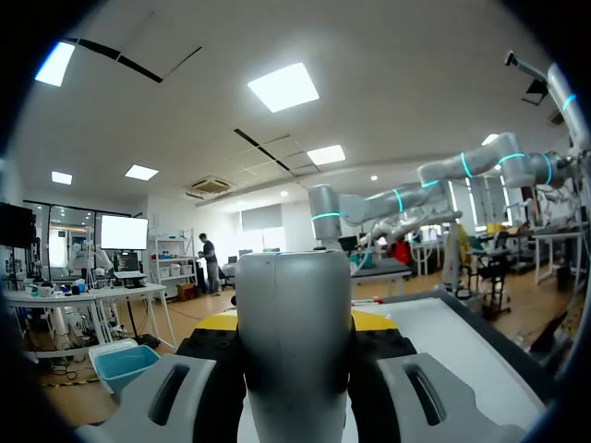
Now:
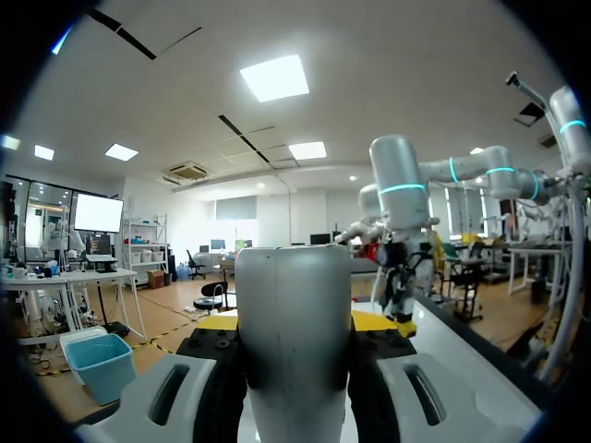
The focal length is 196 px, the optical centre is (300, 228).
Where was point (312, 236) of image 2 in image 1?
[340, 240]
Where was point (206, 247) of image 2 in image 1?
[234, 258]
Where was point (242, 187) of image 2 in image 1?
[265, 197]
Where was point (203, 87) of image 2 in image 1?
[214, 103]
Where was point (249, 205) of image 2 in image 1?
[274, 213]
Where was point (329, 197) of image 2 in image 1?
hidden
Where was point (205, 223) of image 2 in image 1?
[232, 235]
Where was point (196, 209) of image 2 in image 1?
[221, 221]
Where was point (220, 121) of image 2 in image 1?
[235, 134]
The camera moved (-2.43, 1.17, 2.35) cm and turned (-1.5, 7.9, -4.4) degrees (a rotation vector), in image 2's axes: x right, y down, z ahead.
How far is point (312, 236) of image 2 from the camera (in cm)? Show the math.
Same point in image 1: (340, 240)
Lens distortion: small
Corrected for the turn = (340, 240) rotated by (1.5, -7.9, 4.4) degrees = (312, 237)
Parallax in y = 237 − 236 = 1 px, too small to triangulate
Depth ≈ 486.2 cm
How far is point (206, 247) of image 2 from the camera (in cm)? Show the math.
Same point in image 1: (234, 258)
Lens distortion: too large to triangulate
Depth ≈ 517.8 cm
